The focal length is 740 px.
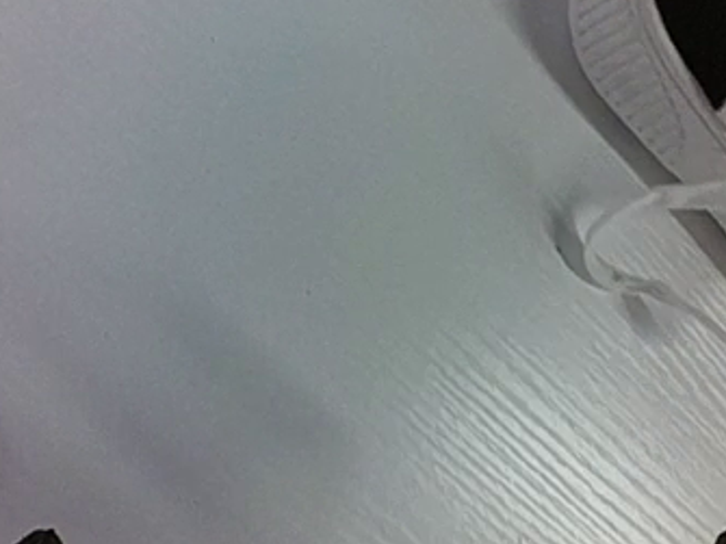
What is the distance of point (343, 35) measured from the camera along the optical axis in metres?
0.209

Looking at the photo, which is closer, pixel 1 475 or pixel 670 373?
pixel 1 475

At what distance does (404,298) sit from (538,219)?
0.153 ft

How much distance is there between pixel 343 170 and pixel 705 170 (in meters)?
0.107

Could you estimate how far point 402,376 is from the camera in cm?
20.1

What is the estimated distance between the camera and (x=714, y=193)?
0.203 m

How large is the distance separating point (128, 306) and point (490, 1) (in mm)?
142

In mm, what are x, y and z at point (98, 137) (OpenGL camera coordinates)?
(-74, 36, -194)

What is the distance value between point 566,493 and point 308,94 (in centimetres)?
13.7

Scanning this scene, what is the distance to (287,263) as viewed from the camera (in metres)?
0.199

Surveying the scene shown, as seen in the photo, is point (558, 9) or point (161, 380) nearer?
point (161, 380)

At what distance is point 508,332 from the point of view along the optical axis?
20.7 cm

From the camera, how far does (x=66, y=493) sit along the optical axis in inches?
7.18

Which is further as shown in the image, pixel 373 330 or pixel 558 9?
pixel 558 9

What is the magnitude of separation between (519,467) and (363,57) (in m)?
0.126

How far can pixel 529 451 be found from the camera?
0.670 feet

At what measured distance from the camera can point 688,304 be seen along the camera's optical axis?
8.55 inches

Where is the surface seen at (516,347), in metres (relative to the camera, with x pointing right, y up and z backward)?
(0.044, -0.022, -0.207)

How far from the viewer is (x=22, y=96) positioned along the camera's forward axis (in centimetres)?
19.1

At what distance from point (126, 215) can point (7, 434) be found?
6.9 centimetres

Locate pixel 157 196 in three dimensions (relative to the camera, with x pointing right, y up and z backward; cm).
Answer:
(-5.6, 2.0, -19.5)
